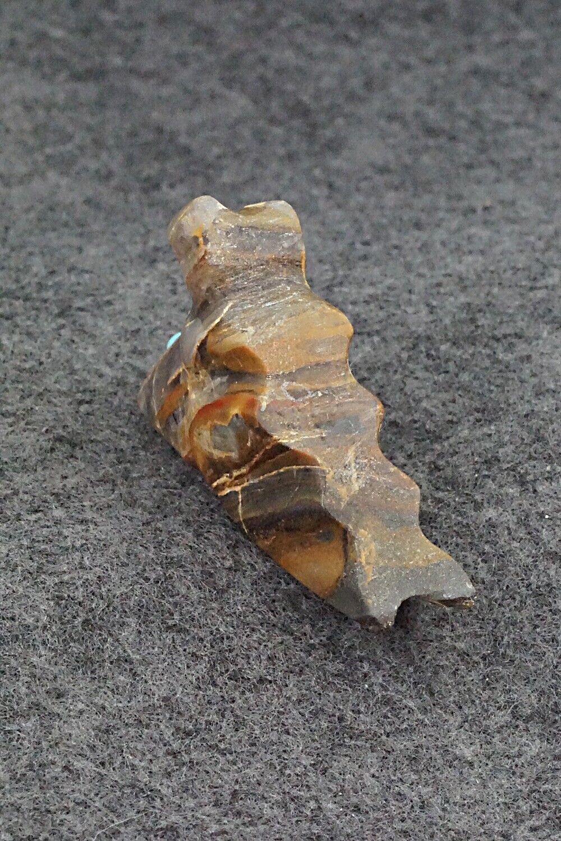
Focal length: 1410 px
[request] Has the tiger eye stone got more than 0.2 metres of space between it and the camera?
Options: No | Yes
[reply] No
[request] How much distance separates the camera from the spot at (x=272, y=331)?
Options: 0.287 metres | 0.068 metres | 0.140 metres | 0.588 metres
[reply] 0.140 metres
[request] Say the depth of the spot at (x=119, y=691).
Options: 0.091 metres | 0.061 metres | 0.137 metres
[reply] 0.137 metres
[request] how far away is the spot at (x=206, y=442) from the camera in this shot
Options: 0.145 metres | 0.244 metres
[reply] 0.145 metres
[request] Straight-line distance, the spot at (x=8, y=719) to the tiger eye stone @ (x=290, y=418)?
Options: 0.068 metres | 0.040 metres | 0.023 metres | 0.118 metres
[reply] 0.040 metres
